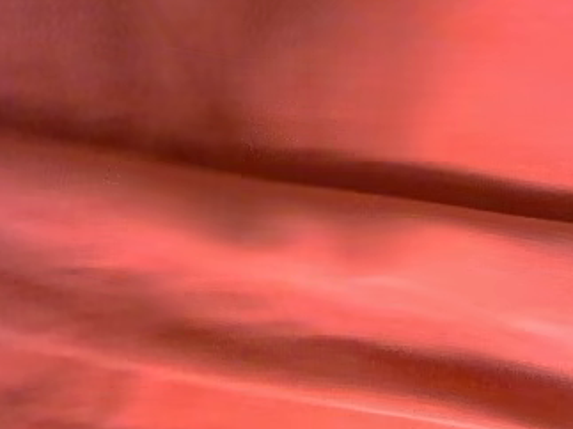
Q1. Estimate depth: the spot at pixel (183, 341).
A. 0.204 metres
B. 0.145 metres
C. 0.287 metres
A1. B

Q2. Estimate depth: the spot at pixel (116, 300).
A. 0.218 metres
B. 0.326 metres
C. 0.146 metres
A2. C

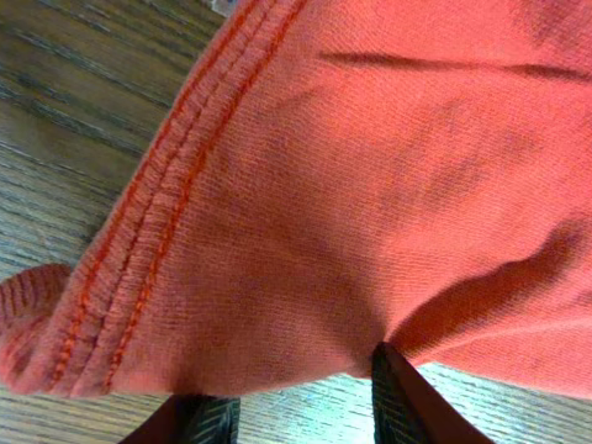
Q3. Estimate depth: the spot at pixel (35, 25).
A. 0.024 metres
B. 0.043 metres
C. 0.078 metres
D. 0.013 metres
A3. C

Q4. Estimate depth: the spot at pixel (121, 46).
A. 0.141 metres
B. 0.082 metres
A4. B

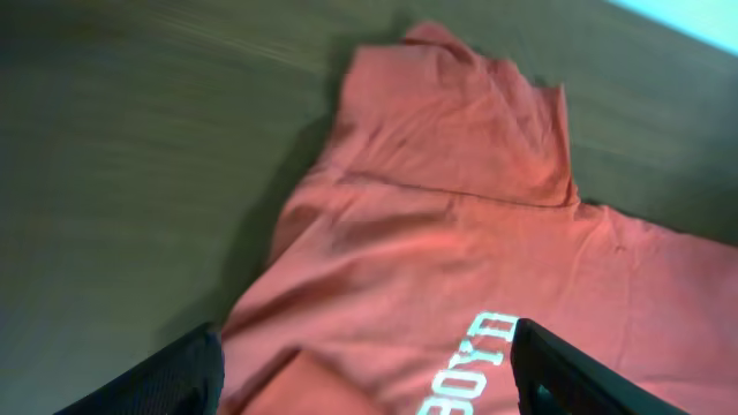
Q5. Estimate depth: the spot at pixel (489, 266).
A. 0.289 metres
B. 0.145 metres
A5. A

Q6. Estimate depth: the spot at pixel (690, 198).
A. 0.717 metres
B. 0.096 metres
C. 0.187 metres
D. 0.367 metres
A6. D

